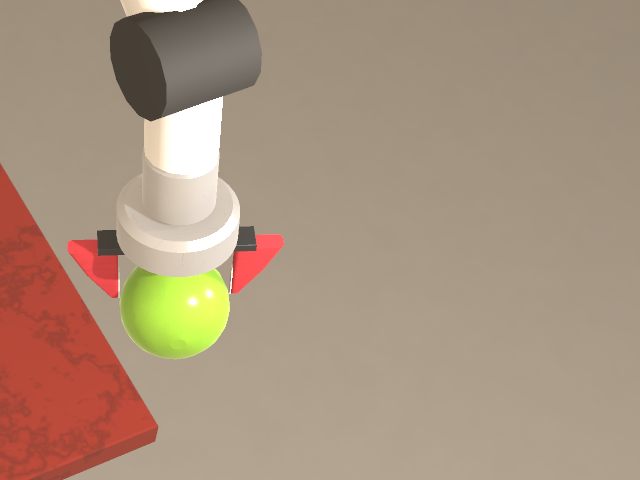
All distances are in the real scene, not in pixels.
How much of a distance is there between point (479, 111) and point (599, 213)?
33.8 centimetres

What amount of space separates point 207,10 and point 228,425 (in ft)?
4.769

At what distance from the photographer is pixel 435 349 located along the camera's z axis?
7.451ft

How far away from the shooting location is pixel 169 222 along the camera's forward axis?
30.26 inches

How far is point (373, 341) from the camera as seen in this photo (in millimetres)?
2253

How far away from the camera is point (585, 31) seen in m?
2.975

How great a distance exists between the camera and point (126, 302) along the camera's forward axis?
0.828 metres

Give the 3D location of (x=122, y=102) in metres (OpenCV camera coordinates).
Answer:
(-0.385, -0.268, 2.500)

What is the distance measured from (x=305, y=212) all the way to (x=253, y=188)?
10.9 centimetres

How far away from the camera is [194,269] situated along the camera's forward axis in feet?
2.554

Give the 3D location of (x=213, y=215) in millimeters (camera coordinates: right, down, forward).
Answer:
(-65, -15, 783)

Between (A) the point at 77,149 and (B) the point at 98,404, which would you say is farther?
(A) the point at 77,149

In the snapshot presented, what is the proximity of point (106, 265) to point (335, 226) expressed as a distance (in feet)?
5.273

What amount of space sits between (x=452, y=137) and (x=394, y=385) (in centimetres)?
65.3

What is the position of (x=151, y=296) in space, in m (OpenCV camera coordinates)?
(-0.107, 0.036, 0.816)

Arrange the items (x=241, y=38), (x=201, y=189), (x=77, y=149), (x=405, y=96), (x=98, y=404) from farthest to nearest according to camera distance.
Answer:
(x=405, y=96)
(x=77, y=149)
(x=98, y=404)
(x=201, y=189)
(x=241, y=38)

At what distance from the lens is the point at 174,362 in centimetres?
213.4

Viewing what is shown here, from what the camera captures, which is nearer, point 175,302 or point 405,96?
point 175,302

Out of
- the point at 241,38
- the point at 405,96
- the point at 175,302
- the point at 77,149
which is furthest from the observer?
the point at 405,96

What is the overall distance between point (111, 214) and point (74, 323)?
3.674 ft

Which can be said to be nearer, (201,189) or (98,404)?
(201,189)

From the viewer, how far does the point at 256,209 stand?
7.857 feet

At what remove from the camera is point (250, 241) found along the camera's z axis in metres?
0.815
